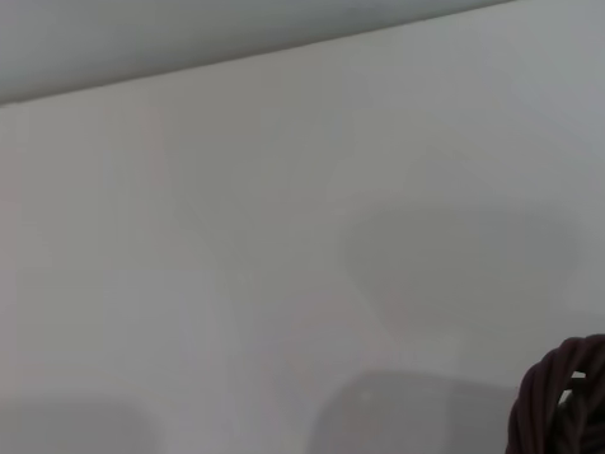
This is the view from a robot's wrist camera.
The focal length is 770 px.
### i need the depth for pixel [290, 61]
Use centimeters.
34.5 cm

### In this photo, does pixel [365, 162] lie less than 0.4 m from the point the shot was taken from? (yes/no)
yes

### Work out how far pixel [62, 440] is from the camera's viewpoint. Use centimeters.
24.8 cm

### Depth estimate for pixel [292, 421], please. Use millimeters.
256 mm

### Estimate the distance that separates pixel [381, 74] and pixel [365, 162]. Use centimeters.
5.1 cm

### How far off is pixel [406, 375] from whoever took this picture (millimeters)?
269 mm

